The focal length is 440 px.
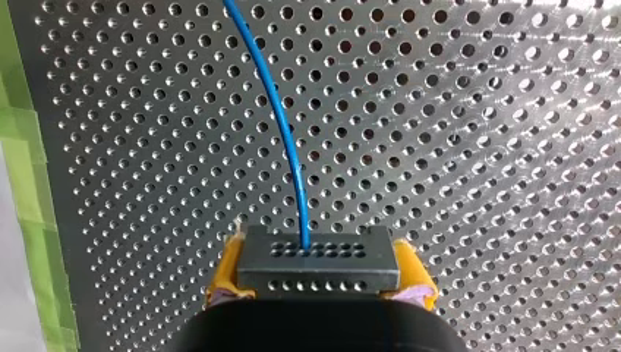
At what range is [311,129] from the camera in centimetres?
33.2

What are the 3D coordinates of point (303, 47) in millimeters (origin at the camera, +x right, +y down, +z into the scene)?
(-6, -97, 305)

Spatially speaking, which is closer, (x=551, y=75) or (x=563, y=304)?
(x=551, y=75)

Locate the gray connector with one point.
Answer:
(352, 267)

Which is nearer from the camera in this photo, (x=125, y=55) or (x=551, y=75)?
(x=551, y=75)

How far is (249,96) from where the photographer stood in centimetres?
32.6

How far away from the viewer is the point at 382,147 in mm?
328

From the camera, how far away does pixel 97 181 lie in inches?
15.02

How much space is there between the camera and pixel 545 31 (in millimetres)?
276

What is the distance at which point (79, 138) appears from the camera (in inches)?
14.58

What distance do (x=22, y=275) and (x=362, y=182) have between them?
36.0 cm

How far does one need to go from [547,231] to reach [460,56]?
0.146m

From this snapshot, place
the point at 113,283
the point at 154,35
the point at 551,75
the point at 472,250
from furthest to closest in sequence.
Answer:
the point at 113,283
the point at 472,250
the point at 154,35
the point at 551,75

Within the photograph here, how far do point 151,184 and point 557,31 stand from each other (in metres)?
0.320

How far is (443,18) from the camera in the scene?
0.932 feet

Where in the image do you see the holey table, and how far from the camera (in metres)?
(476, 147), 0.313 metres

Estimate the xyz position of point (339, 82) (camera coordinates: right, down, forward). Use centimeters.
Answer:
(1.9, -7.4, 31.1)

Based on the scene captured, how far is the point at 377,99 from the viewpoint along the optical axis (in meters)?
0.311

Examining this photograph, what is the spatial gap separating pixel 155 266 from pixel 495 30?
0.338m
